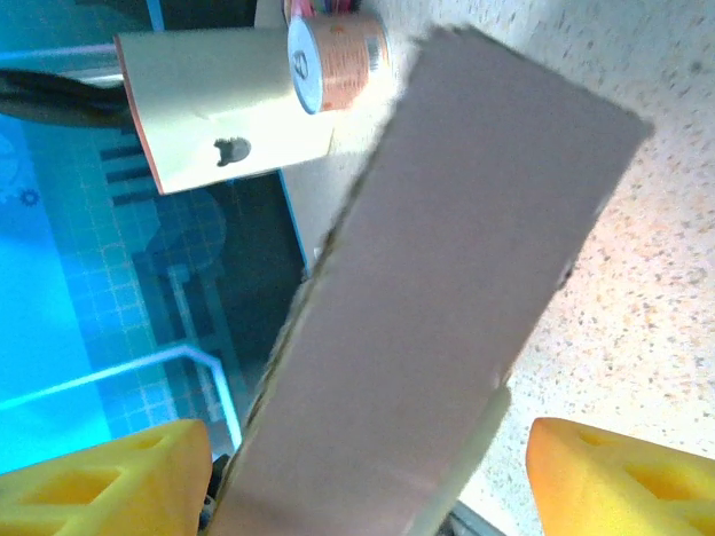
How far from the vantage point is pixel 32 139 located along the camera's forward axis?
0.780m

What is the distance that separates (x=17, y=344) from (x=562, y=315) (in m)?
0.844

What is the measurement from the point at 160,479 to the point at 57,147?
2.971 ft

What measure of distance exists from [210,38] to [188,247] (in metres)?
0.456

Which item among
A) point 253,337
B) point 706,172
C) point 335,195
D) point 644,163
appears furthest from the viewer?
point 253,337

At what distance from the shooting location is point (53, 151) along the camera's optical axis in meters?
0.787

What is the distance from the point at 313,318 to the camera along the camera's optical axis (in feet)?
0.222

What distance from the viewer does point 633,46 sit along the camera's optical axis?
0.177m

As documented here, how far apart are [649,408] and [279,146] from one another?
1.391 ft

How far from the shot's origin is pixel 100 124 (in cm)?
46.3

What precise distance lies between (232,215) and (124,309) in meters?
0.257

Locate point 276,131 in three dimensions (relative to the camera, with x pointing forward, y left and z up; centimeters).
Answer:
(48.5, 8.7, 14.7)

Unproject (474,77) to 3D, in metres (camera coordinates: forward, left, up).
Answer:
(0.063, -0.016, 0.027)

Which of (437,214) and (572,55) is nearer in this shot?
(437,214)

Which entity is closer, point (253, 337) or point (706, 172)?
point (706, 172)

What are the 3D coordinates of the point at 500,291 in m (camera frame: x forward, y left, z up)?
(0.068, -0.022, -0.004)

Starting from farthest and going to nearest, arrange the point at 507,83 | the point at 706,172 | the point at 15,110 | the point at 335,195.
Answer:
the point at 335,195, the point at 15,110, the point at 706,172, the point at 507,83

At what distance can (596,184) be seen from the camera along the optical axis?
0.213 ft

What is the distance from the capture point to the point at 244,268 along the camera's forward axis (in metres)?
0.868

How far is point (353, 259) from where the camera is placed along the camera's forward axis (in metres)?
0.066

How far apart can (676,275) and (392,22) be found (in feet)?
0.881

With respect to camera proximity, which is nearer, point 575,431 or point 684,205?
point 575,431

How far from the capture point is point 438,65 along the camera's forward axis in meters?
0.062
